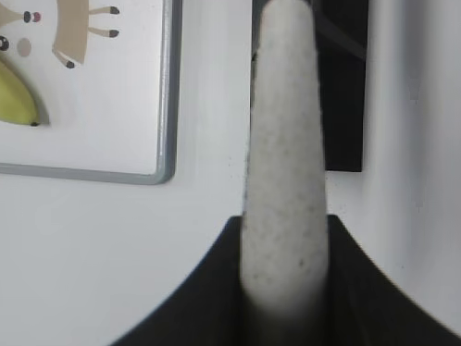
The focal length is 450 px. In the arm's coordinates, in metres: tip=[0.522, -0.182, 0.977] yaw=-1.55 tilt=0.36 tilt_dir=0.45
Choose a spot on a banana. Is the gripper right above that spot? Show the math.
Banana: pixel (13, 104)
Spot straight below the gripper: (285, 252)
Error right in the picture ≈ -0.210 m
Error up in the picture ≈ 0.042 m
Picture right, in the arm's axes = (cos(yaw), sin(yaw)) = (cos(-1.55), sin(-1.55)) = (0.021, -1.000)
Picture up, in the arm's axes = (-sin(yaw), cos(yaw)) = (1.000, 0.021)
Move = error right × picture right + error up × picture up = -0.210 × (0.021, -1.000) + 0.042 × (1.000, 0.021) = (0.038, 0.211) m
Goal = tip + move = (0.522, -0.182) + (0.038, 0.211) = (0.560, 0.029) m
Distance to move = √(0.038² + 0.211²) = 0.214 m
Lined up (within 0.02 m)? 0.214 ≥ 0.02, so no
